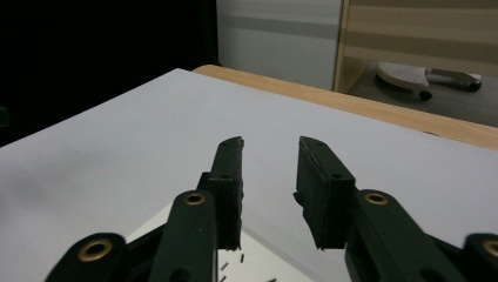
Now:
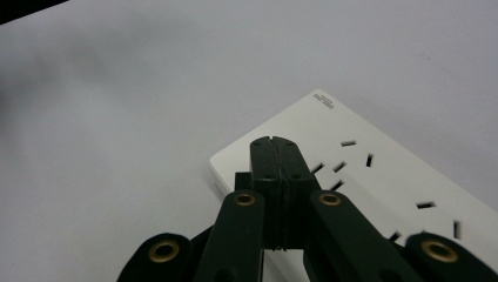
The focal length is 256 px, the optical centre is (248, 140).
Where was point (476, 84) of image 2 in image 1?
[281, 173]
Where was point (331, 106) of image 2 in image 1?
hidden
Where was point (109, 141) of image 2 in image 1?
[44, 250]
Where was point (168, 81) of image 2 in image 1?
[93, 198]
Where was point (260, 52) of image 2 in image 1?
[160, 168]
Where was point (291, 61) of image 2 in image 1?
[179, 172]
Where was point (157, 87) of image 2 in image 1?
[85, 203]
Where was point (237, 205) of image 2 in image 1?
on the gripper
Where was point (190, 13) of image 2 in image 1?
[113, 144]
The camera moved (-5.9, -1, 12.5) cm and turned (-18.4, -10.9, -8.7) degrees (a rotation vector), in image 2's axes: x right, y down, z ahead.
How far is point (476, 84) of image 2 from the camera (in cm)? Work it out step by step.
Same point in image 1: (281, 173)
Lens distortion: small
With the camera's turn undone = (281, 173) rotated by (18.4, 10.9, 8.7) degrees = (334, 98)
Disparity in x = 334 - 476 = -142 px
Pixels from centre = 334 - 248 = 86 px
Depth = (focal length * move right - pixels from centre * move ahead) / disparity = (256 * (-5.9) - 86 * 12.5) / (-142) = (-1510.4 - 1075) / (-142) = -2585.4 / (-142) = 18.2 cm
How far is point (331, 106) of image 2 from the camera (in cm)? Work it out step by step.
Same point in image 1: hidden, so can't triangulate
Depth by eye ≈ 15.2 cm
